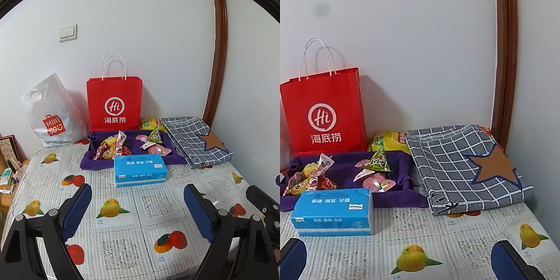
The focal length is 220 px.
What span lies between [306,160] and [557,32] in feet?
2.59

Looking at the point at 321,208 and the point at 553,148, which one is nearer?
the point at 321,208

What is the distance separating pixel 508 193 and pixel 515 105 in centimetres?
35.2

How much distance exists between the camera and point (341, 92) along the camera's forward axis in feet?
1.78

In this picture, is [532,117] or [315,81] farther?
[532,117]

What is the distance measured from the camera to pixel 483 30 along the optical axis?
0.64 meters

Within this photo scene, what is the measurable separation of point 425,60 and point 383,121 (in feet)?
0.80

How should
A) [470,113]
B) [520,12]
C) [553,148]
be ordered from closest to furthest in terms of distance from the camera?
1. [553,148]
2. [520,12]
3. [470,113]

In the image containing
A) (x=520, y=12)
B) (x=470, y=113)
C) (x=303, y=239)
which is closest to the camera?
(x=303, y=239)

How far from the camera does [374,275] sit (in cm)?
29.1

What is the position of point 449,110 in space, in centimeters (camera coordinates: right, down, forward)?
(10.1, -10.2, 74.4)

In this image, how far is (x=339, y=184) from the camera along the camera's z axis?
1.718ft

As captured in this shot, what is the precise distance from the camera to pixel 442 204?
41.7 centimetres

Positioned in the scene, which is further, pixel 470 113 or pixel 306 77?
pixel 470 113

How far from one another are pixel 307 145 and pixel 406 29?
1.510ft

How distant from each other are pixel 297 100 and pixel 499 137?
0.68m

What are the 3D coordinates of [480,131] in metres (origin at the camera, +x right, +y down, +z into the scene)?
(0.189, -0.031, 0.666)

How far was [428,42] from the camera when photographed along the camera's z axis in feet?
2.10

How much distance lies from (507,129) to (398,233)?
55.1cm

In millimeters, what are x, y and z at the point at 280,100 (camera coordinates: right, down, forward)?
(-454, -152, 613)

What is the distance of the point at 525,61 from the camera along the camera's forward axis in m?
0.59

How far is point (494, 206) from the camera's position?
44.4 cm

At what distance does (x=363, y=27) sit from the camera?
0.58 metres
